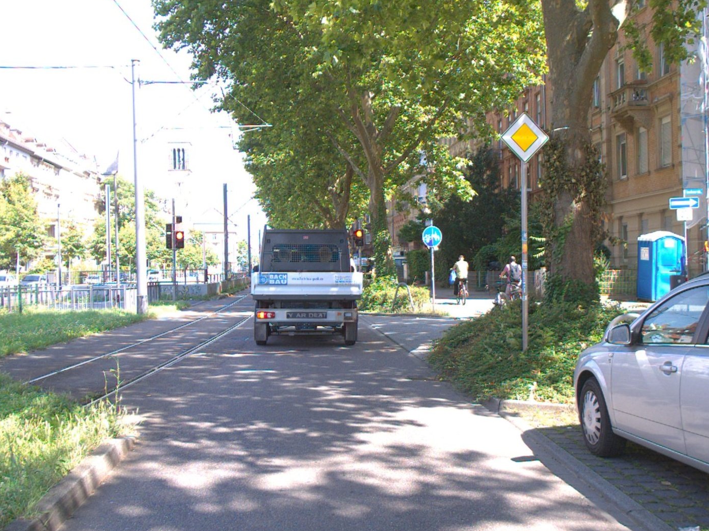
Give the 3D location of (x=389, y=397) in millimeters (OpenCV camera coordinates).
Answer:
(409, 1486, 9659)

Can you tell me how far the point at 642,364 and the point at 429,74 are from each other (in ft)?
31.2

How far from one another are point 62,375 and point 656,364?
8757mm

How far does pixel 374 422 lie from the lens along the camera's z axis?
812cm

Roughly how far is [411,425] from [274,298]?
735cm

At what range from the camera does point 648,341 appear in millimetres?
6000

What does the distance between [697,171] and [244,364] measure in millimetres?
20063

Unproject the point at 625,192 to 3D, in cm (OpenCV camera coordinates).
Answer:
(1257, -322, 3847)

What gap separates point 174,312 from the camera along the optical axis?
1136 inches

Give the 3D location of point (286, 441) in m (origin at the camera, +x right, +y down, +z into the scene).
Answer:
(-0.59, 1.46, 7.09)

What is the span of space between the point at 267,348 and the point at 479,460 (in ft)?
31.2

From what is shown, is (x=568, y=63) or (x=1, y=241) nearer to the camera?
(x=568, y=63)

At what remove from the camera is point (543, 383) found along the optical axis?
29.9 feet

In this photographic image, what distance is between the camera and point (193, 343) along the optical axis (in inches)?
654

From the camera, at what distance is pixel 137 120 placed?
990 inches

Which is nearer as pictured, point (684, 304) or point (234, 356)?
point (684, 304)

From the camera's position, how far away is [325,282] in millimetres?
14992

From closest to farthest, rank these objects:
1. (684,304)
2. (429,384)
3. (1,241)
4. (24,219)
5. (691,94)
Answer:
(684,304) < (429,384) < (691,94) < (1,241) < (24,219)

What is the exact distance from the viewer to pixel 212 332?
1948 cm

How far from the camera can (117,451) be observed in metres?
6.22

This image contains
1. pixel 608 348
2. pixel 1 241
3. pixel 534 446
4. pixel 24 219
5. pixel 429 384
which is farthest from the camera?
pixel 24 219

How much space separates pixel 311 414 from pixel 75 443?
2620mm

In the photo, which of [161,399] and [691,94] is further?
[691,94]
